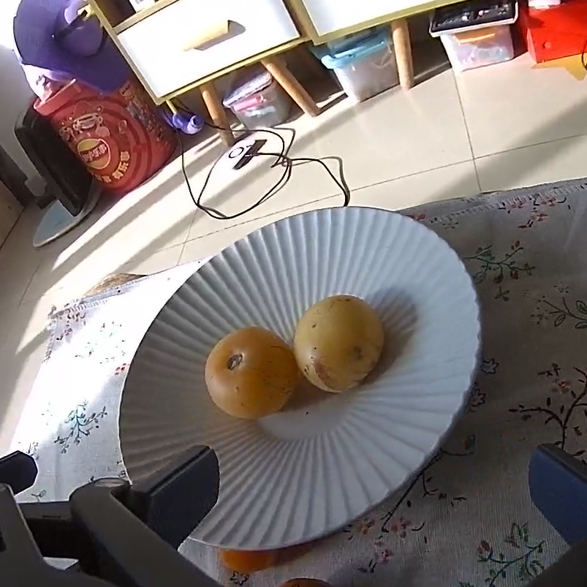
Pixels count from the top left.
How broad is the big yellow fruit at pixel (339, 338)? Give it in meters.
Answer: 0.048 m
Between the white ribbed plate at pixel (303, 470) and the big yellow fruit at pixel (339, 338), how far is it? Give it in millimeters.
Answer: 67 mm
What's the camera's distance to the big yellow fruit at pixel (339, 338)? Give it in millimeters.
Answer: 265 mm
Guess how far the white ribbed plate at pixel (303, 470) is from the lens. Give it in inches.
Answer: 10.1 in
